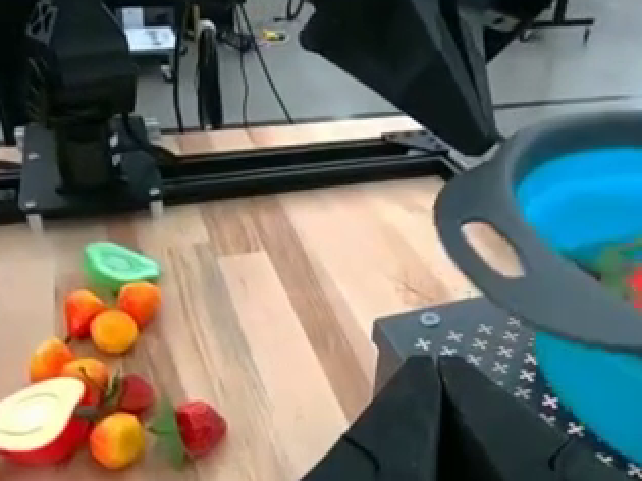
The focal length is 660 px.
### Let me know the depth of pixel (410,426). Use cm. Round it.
7 centimeters

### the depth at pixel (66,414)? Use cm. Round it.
38 centimeters

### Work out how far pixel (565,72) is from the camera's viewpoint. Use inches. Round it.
155 inches

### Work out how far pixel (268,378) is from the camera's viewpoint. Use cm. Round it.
46 centimeters

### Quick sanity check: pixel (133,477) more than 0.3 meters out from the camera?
yes

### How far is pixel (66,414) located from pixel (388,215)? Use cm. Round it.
38 centimeters

